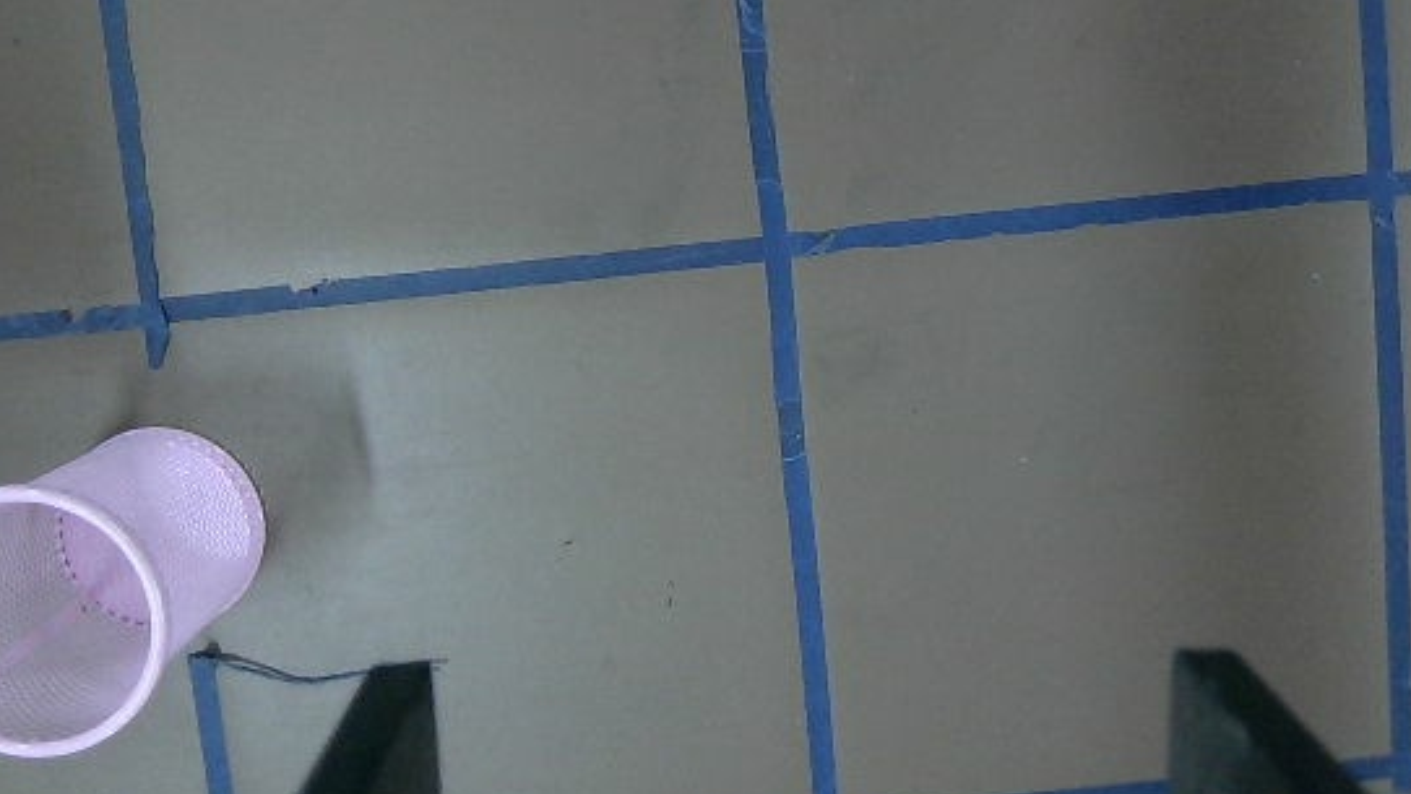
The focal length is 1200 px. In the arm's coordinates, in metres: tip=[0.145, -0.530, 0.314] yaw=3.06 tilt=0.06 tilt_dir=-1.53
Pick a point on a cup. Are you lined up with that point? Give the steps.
Cup: pixel (50, 584)
Going straight down, the gripper lands at: (745, 367)
Gap right in the picture ≈ -0.263 m
Gap up in the picture ≈ -0.074 m
Picture right, in the arm's axes = (cos(yaw), sin(yaw)) = (cos(3.06), sin(3.06)) = (-0.997, 0.082)
Picture up, in the arm's axes = (-sin(yaw), cos(yaw)) = (-0.082, -0.997)
Move = gap right × picture right + gap up × picture up = -0.263 × (-0.997, 0.082) + (-0.074) × (-0.082, -0.997) = (0.268, 0.052) m
Target = tip + move = (0.145, -0.530) + (0.268, 0.052) = (0.413, -0.478) m
Distance to move = √(0.268² + 0.052²) = 0.273 m
Lined up (within 0.02 m)? 0.273 ≥ 0.02, so no
